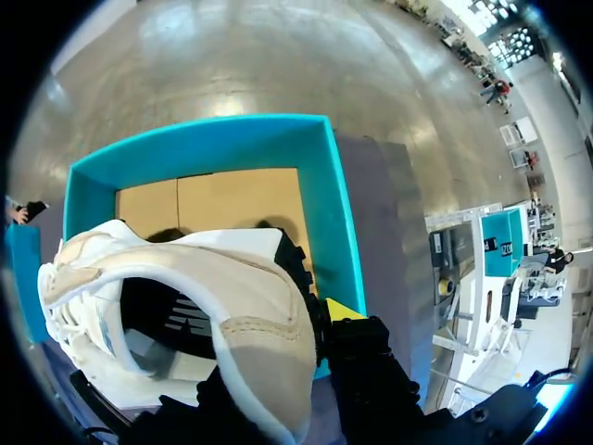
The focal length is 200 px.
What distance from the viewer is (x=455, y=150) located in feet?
6.160

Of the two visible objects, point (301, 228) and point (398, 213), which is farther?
point (398, 213)

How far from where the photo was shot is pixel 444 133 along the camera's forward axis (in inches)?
72.53

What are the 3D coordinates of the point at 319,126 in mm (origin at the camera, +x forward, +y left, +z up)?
(214, -12, 123)

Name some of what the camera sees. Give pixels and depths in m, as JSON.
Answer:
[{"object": "open teal shoebox", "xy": [320, 195], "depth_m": 0.253}]

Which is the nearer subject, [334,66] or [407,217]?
[407,217]

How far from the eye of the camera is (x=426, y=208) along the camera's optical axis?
1542 millimetres

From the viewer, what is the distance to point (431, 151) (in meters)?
1.677

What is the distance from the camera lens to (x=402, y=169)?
424 millimetres

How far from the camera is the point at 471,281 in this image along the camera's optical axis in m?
1.576

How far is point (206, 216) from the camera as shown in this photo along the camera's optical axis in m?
0.275

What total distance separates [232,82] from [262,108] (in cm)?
37.9

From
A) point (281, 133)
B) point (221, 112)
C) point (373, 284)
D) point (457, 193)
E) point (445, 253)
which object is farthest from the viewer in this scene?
point (457, 193)

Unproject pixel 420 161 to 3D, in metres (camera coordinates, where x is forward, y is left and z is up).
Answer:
(1.587, -1.063, 0.637)

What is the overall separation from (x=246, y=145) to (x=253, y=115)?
0.055 meters

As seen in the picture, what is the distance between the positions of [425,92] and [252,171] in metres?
2.960

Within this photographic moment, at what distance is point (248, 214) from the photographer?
297mm

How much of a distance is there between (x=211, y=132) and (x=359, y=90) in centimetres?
184.2
